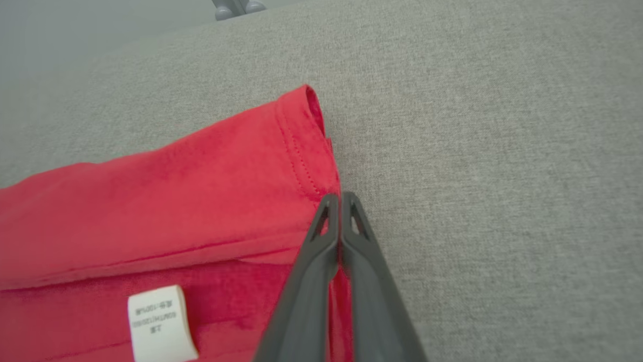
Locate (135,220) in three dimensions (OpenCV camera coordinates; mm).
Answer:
(-90, 19, 129)

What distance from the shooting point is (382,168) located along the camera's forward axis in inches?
5.42

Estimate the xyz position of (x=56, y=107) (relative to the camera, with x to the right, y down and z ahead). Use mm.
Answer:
(-237, -66, 234)

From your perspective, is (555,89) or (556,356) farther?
(555,89)

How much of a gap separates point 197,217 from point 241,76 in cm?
11.9

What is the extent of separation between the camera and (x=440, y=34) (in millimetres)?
178

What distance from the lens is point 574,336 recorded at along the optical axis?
3.63 inches

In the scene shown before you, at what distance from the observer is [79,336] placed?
0.410 ft

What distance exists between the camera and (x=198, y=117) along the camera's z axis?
183mm

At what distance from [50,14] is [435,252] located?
2.765 feet

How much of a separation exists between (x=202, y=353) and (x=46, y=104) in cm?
28.1

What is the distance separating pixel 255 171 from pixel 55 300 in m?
0.126

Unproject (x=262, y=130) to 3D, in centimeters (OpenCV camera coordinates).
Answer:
(-2.7, -2.4, 12.7)

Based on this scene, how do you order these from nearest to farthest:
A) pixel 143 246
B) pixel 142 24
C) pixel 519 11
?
pixel 143 246 < pixel 519 11 < pixel 142 24

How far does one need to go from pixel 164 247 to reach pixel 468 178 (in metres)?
0.145

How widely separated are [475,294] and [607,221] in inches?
2.66

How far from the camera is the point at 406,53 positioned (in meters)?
0.174

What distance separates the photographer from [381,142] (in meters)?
0.145

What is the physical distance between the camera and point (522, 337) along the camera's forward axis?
0.096 meters

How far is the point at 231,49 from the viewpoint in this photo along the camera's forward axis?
0.219 metres

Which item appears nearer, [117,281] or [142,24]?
[117,281]

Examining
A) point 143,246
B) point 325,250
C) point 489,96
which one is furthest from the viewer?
point 489,96

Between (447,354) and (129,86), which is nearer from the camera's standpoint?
(447,354)
